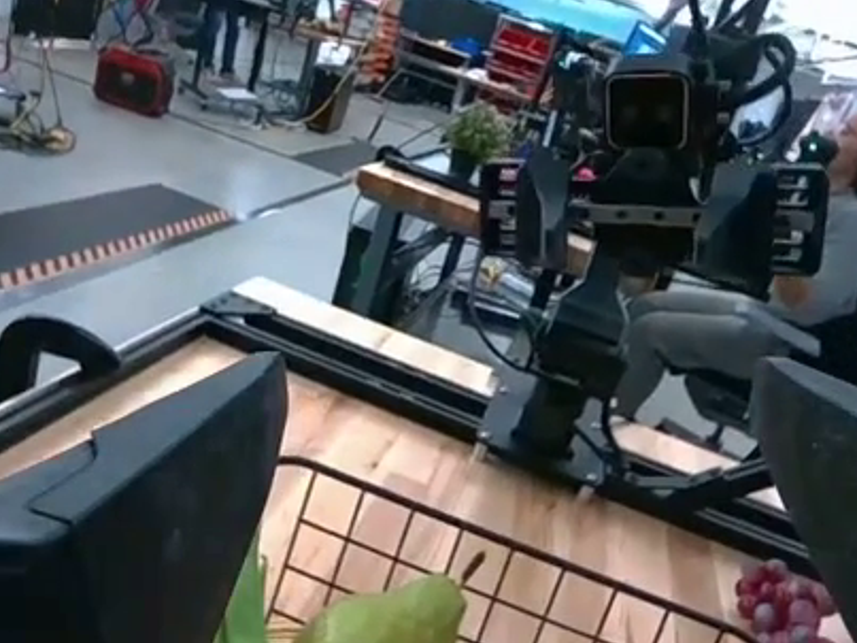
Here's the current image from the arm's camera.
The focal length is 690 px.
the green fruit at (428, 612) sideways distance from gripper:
left: 0.033 metres
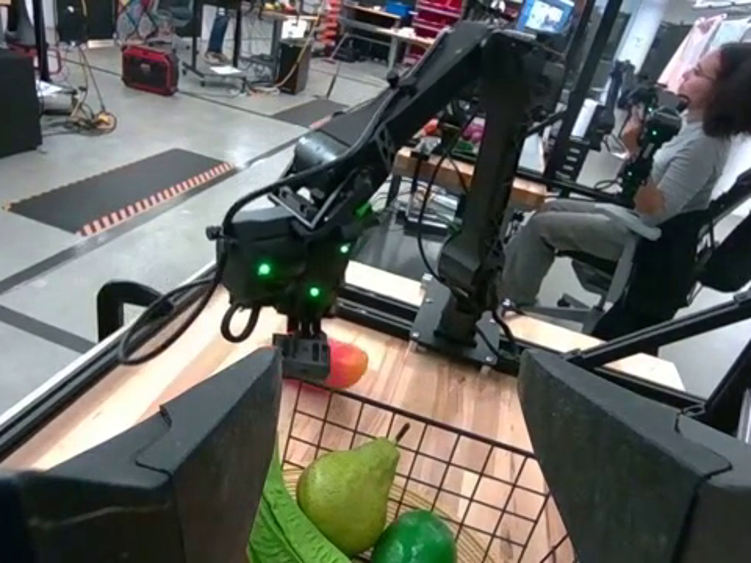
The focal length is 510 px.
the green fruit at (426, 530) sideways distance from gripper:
right: 0.039 metres
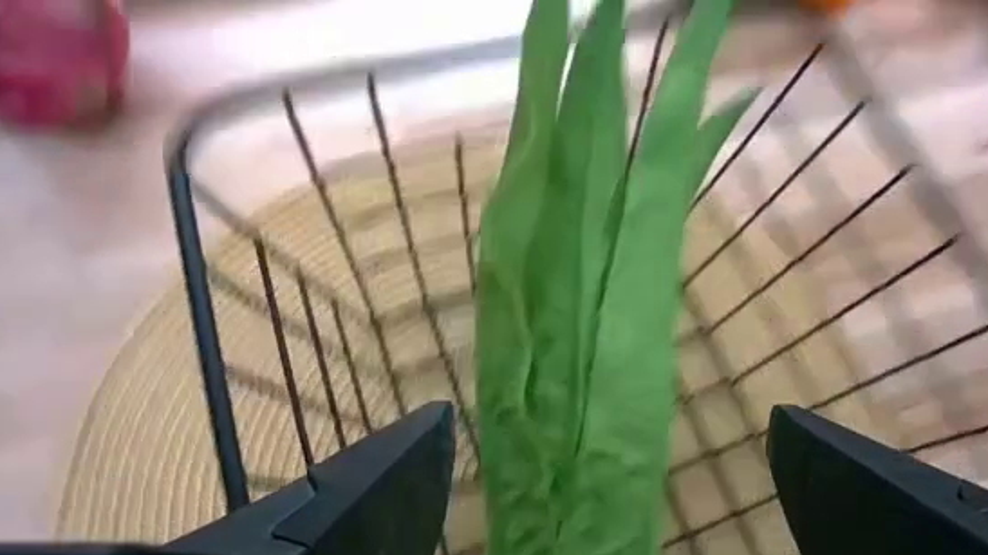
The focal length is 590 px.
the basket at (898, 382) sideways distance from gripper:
right: 0.173 metres
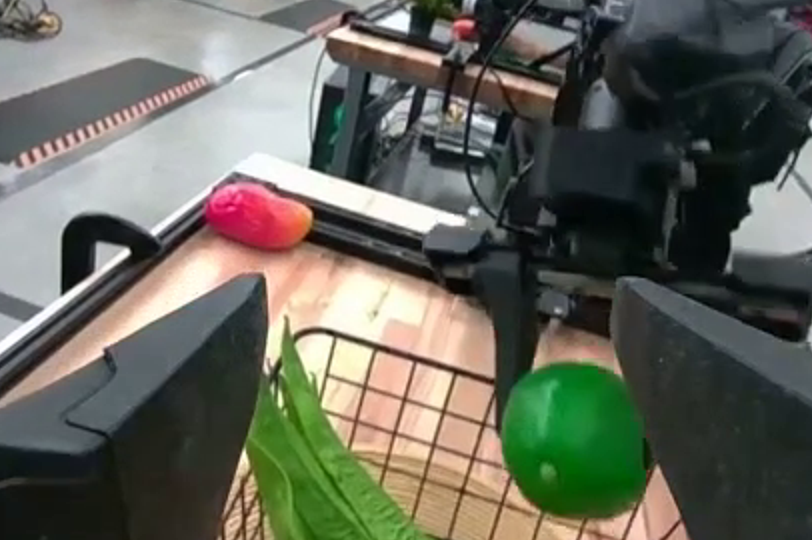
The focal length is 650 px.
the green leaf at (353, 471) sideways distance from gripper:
left: 0.037 metres
